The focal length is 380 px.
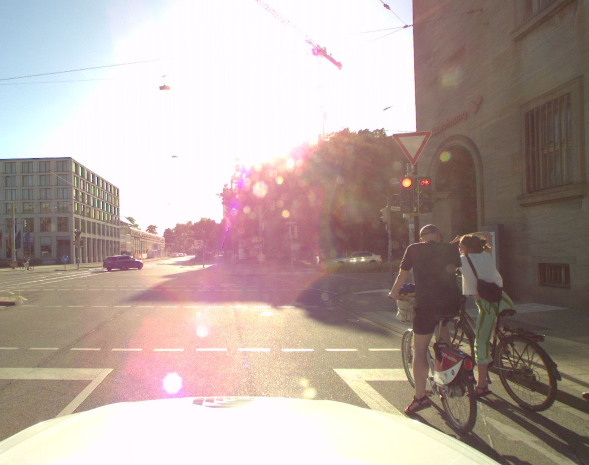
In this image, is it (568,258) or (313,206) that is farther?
(313,206)

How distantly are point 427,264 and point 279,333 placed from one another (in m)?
4.19

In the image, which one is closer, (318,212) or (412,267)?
(412,267)

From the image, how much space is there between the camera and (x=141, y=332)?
707cm

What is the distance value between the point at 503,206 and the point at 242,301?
7667 mm

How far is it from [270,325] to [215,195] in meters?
45.2

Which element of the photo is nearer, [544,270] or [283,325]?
[283,325]

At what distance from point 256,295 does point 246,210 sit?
3328cm

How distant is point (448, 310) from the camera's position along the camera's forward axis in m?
3.90

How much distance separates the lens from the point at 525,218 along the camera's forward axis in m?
10.8

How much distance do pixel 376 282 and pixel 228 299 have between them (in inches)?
353

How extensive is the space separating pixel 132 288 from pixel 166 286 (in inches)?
72.7

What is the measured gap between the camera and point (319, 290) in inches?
628

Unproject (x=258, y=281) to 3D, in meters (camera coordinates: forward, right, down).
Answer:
(20.16, -2.08, 2.57)

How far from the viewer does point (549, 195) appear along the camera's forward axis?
392 inches

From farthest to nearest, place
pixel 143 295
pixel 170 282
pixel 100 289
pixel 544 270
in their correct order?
1. pixel 170 282
2. pixel 100 289
3. pixel 143 295
4. pixel 544 270

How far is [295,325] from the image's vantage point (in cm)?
845

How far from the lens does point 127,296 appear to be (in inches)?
512

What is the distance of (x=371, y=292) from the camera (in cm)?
1469

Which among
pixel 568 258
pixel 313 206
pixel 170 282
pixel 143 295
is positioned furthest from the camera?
pixel 313 206

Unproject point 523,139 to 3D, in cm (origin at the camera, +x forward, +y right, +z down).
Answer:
(1077, 537, -219)

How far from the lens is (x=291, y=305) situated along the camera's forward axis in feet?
38.1

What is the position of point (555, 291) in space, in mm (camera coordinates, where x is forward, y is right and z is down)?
(9895, 5645, 1358)
